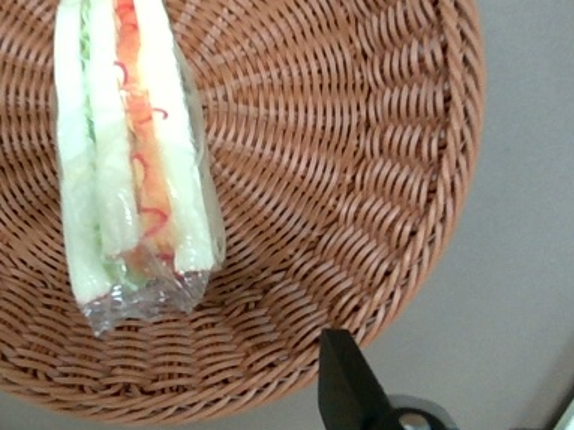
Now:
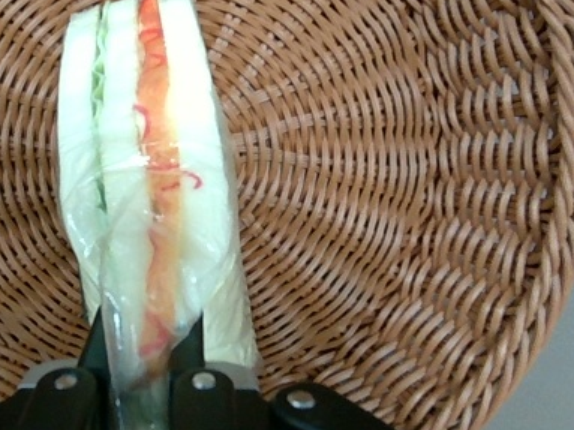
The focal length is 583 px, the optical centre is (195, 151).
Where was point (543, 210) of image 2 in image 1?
[440, 147]
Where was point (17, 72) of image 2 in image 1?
[21, 43]
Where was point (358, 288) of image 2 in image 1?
[303, 217]
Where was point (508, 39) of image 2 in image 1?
[413, 10]
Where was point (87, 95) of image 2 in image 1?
[77, 55]
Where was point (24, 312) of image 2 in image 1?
[31, 240]
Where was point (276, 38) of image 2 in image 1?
[230, 12]
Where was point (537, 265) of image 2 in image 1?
[434, 191]
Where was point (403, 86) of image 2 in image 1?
[337, 50]
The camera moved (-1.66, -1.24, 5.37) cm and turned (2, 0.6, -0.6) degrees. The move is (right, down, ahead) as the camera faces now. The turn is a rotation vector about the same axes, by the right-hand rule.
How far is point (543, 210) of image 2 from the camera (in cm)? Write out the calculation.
Same point in image 1: (440, 147)
Lens distortion: small
Corrected for the turn = (440, 147) rotated by (-2, -0.6, 0.6) degrees = (433, 170)
Shift in x = 433 − 543 = -110 px
Pixels from centre = 433 − 195 = 238 px
Depth = (focal length × move right − pixels from centre × move ahead) / shift = (583 × (-1.66) − 238 × 5.37) / (-110) = (-967.78 − 1278.06) / (-110) = -2245.84 / (-110) = 20.4 cm
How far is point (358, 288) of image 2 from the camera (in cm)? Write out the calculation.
Same point in image 1: (303, 217)
Lens distortion: small
Corrected for the turn = (303, 217) rotated by (-2, -0.6, 0.6) degrees = (296, 239)
Shift in x = 296 − 358 = -62 px
Pixels from centre = 296 − 195 = 101 px
Depth = (focal length × move right − pixels from centre × move ahead) / shift = (583 × (-1.66) − 101 × 5.37) / (-62) = (-967.78 − 542.37) / (-62) = -1510.15 / (-62) = 24.4 cm
